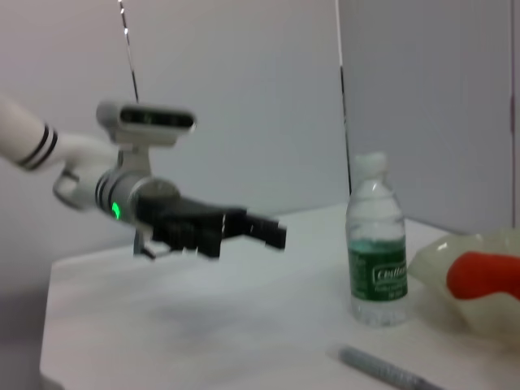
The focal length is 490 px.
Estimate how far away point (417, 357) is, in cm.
44.7
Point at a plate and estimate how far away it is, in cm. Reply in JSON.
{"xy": [443, 263], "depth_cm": 56.1}
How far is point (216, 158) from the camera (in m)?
0.947
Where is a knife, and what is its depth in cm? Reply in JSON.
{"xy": [382, 370], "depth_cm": 41.3}
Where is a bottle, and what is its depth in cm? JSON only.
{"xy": [375, 253], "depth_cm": 48.7}
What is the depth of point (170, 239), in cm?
42.5
